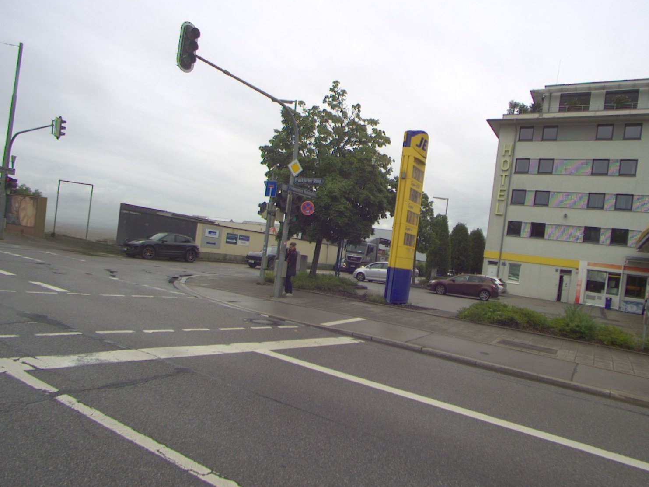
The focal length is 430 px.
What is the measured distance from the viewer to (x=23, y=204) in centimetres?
2794

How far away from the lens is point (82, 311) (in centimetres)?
801

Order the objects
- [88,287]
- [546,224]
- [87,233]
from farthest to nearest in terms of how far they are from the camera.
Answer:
[546,224] > [87,233] > [88,287]

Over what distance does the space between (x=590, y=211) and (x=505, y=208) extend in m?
6.70

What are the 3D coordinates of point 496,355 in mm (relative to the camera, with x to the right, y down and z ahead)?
(3498, 2178, 8439)

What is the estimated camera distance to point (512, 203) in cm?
3740

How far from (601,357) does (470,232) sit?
127 ft

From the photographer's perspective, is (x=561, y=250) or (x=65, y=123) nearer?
(x=65, y=123)

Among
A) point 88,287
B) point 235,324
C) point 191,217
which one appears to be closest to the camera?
point 235,324

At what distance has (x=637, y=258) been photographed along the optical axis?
3134 centimetres

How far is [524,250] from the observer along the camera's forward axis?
120ft

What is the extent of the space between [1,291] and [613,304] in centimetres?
3778

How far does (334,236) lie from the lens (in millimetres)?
16856

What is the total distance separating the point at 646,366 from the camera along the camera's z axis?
866 centimetres

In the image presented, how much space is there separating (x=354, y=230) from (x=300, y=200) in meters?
3.35

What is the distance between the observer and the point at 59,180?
2600 cm

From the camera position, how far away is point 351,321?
10608mm

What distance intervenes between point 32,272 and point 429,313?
11.6 meters

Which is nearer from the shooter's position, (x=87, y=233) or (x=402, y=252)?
(x=402, y=252)

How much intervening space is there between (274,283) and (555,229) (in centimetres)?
2800

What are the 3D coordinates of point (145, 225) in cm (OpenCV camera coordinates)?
(-1133, -108, 2862)

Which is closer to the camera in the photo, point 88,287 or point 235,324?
point 235,324

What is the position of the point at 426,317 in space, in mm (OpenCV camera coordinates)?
(3026, 2102, 12540)
